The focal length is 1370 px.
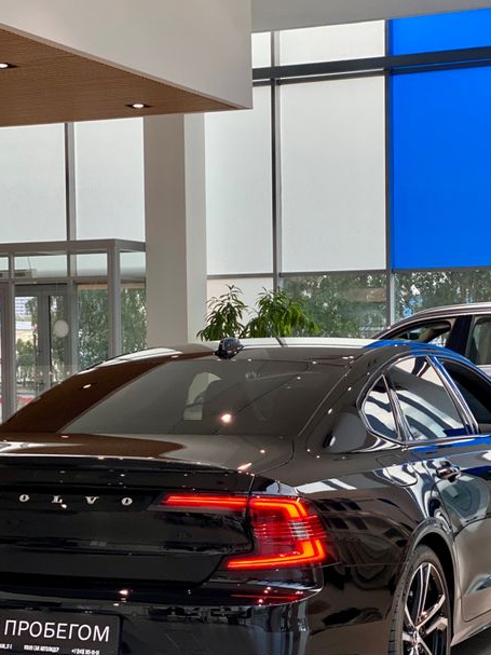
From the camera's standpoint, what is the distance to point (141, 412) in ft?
15.3

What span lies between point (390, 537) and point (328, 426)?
40 cm

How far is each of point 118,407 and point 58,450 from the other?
0.56 metres

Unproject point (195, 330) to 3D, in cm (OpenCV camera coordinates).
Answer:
(-45, 3, 1253)

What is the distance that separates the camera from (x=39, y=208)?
17.5 m

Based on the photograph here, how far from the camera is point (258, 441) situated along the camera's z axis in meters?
4.24

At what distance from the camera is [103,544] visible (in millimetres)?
3963

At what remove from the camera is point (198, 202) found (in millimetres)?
12645

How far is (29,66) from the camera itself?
7676mm

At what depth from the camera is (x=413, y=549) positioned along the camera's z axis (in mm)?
4322

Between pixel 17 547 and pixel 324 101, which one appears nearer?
pixel 17 547

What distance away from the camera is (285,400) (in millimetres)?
4521

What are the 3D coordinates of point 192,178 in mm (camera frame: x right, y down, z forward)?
(-478, -1343, 12457)

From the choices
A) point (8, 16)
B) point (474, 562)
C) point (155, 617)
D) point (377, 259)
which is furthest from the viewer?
point (377, 259)

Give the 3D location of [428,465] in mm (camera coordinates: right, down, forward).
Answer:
(626, 471, 4668)

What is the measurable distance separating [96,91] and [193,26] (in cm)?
72

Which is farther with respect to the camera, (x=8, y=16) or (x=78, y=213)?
(x=78, y=213)

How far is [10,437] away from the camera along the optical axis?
456cm

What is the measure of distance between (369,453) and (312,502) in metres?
0.49

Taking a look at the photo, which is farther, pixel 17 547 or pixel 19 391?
pixel 19 391

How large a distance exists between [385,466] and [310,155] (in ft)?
42.2

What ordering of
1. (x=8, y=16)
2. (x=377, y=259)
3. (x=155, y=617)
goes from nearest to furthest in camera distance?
1. (x=155, y=617)
2. (x=8, y=16)
3. (x=377, y=259)

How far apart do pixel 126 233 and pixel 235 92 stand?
28.0ft
